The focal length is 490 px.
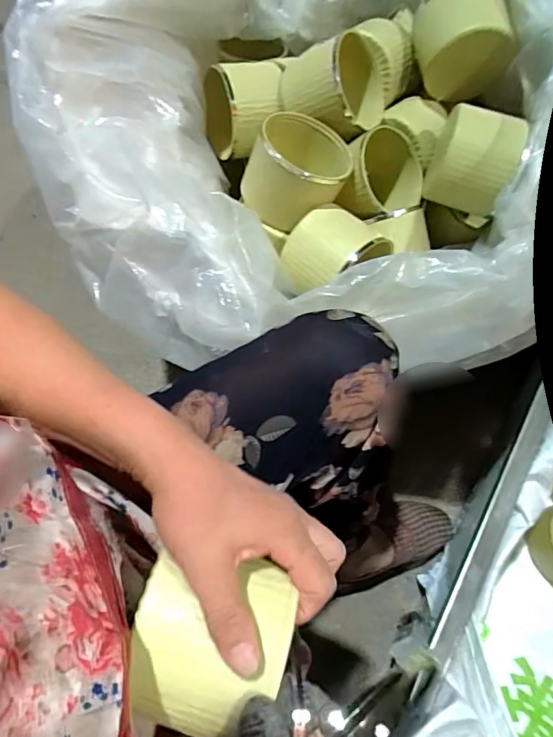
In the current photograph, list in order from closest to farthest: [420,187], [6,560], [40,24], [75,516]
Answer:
[6,560] → [75,516] → [40,24] → [420,187]

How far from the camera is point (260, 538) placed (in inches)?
10.22

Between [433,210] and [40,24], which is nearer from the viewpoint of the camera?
[40,24]

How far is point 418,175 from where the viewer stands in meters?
0.608

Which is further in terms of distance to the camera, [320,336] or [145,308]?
[145,308]

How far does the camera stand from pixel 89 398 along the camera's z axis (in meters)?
0.289

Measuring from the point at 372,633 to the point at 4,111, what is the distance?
1.340 metres

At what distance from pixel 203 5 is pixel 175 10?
5.1 centimetres

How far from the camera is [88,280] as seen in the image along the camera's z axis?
0.521 metres

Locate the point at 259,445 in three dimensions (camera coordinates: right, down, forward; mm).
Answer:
(-13, 59, 375)

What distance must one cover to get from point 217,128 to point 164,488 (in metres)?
0.587

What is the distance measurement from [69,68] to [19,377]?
1.099 feet

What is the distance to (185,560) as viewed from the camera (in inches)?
9.58

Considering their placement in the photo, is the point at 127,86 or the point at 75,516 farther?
the point at 127,86

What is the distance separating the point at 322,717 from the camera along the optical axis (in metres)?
0.234

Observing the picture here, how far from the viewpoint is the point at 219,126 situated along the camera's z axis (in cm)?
68.5

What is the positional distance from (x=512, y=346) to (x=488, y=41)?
1.149ft

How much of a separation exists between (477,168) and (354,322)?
0.268 meters

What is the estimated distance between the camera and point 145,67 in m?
0.500

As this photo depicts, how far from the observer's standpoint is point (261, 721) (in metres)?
0.230

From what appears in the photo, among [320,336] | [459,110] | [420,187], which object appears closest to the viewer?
[320,336]

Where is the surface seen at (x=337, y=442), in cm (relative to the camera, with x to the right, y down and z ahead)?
(4.9, 5.9, 39.1)

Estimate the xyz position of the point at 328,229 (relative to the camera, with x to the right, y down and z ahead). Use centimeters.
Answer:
(5.5, -14.9, 52.2)
